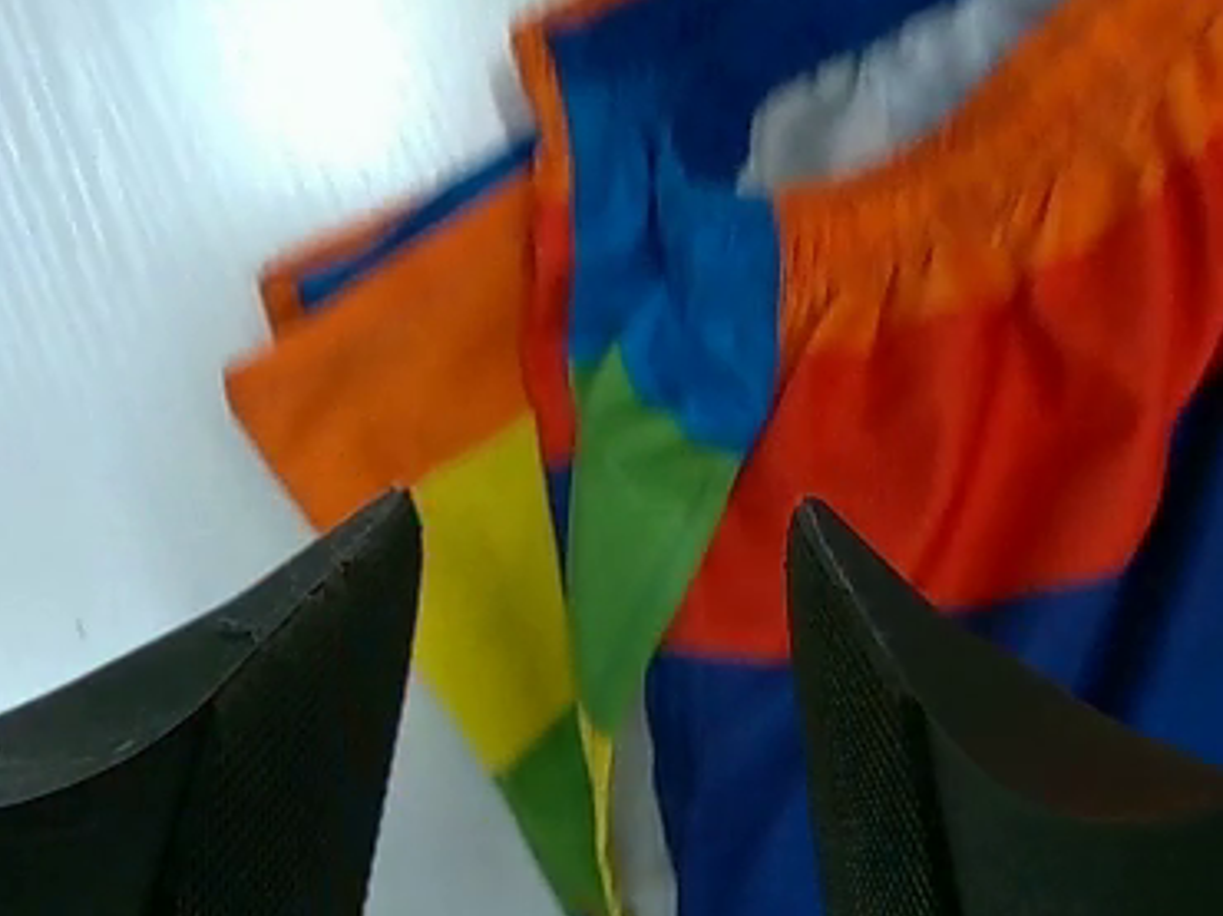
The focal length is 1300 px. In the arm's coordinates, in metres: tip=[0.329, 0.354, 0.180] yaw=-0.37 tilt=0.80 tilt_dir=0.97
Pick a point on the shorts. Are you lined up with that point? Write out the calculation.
Shorts: pixel (1019, 335)
Going straight down, the gripper lands at: (478, 379)
Error right in the picture ≈ 0.120 m
Error up in the picture ≈ 0.010 m
Picture right, in the arm's axes = (cos(yaw), sin(yaw)) = (cos(-0.37), sin(-0.37)) = (0.932, -0.362)
Picture up, in the arm's axes = (-sin(yaw), cos(yaw)) = (0.362, 0.932)
Move = error right * picture right + error up * picture up = 0.120 * (0.932, -0.362) + 0.010 * (0.362, 0.932) = (0.115, -0.034) m
New position = tip + move = (0.329, 0.354) + (0.115, -0.034) = (0.444, 0.320) m
Distance to move = sqrt(0.115^2 + (-0.034)^2) = 0.120 m
Lined up (within 0.02 m)? 0.120 >= 0.02, so no
